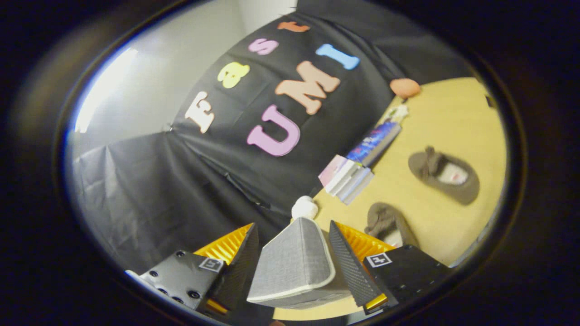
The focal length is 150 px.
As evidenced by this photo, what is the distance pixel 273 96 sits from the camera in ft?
2.90

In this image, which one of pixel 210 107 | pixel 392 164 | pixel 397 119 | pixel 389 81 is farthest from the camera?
pixel 210 107

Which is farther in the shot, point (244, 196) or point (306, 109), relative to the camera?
point (244, 196)

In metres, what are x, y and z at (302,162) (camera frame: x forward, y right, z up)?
(1.010, 0.056, 0.048)

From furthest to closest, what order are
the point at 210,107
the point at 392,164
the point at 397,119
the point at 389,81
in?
the point at 210,107 → the point at 389,81 → the point at 397,119 → the point at 392,164

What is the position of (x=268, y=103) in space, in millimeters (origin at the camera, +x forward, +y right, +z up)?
(904, -174, 503)

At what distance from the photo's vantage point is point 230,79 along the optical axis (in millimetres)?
858

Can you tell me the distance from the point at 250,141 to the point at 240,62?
2.469ft

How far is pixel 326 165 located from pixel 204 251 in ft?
3.17

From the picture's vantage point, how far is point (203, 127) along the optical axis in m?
1.01

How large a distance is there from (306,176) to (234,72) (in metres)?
1.08

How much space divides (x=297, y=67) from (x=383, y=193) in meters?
1.00

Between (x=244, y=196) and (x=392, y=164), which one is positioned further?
(x=244, y=196)

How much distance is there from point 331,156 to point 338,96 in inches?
18.56

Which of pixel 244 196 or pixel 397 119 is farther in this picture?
pixel 244 196

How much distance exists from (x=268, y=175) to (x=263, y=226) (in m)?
0.44

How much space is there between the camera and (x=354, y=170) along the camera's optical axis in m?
0.50

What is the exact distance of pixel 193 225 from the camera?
2.171 feet

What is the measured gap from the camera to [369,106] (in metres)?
0.82

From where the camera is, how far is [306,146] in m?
0.97

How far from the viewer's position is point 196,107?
3.145 feet

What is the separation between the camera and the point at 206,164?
3.545ft

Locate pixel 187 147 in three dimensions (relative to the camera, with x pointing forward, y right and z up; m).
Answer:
(1.059, -0.935, 0.213)
